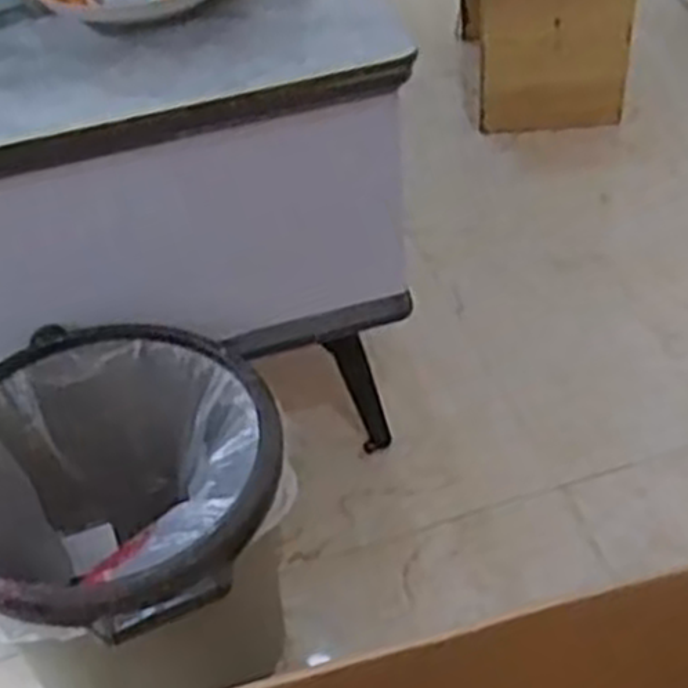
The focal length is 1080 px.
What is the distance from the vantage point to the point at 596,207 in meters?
1.446

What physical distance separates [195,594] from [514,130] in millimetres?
1003

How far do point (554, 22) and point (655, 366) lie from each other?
0.504 m

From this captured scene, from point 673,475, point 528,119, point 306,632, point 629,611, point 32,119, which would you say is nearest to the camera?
point 629,611

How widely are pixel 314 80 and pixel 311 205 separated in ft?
1.091

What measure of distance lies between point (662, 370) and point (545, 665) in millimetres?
566

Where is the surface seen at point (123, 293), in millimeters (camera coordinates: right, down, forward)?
(-234, -54, 1143)

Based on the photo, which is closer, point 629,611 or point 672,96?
point 629,611

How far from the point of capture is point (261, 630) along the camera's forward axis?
96.1 centimetres

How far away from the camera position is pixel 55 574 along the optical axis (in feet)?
2.867

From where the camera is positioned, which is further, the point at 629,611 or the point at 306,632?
the point at 306,632

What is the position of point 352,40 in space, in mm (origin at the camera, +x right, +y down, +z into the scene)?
(7, -243, 860)

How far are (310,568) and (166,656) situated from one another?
19.0 cm

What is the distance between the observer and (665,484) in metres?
1.112

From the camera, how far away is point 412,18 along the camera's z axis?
6.160 ft

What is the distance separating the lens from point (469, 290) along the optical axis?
1.329m

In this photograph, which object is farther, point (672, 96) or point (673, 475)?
point (672, 96)

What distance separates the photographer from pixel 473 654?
71.2cm

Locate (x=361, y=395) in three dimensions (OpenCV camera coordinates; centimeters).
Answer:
(1.8, 5.3, 110.5)

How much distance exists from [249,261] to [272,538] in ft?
0.966

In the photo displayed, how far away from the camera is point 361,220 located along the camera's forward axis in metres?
1.127

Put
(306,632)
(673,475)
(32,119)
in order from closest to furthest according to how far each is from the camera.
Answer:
(32,119) < (306,632) < (673,475)

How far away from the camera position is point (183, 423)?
0.908 metres
